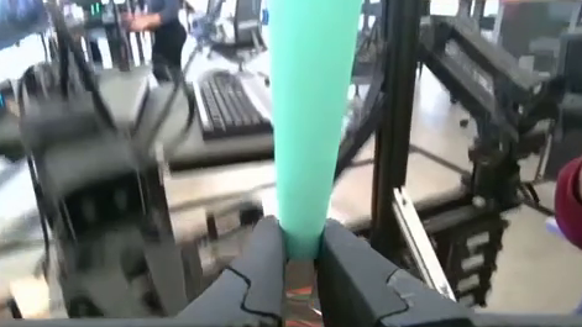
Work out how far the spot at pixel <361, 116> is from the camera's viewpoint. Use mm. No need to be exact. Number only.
491
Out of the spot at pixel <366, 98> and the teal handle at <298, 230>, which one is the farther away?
spot at pixel <366, 98>
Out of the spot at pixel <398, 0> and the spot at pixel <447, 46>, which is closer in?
spot at pixel <398, 0>
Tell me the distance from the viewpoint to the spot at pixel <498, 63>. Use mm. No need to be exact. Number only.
623
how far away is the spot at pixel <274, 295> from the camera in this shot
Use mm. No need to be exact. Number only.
66
